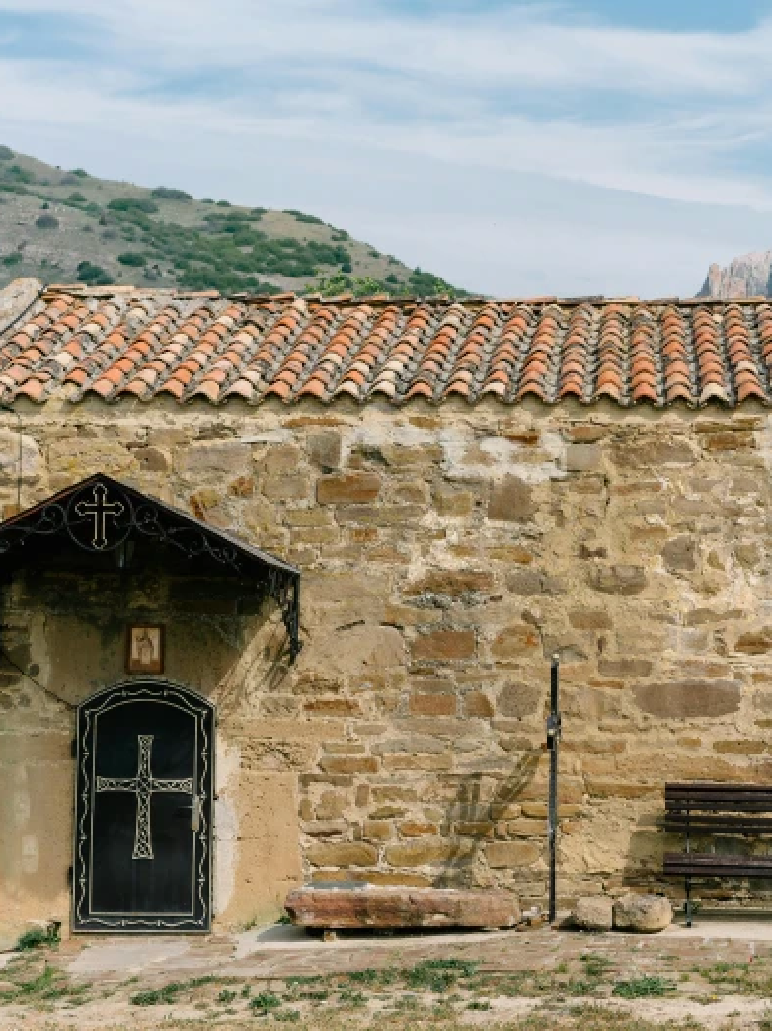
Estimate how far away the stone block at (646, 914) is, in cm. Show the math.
Edge pixels: (612, 914), (673, 914)
Actual size ≈ 36.4 cm
Size in pixels = 673 - 612 = 61 px
Focal length ≈ 1510 px
Depth = focal length * actual size / size in pixels = 1510 * 36.4 / 61 = 901.0 cm
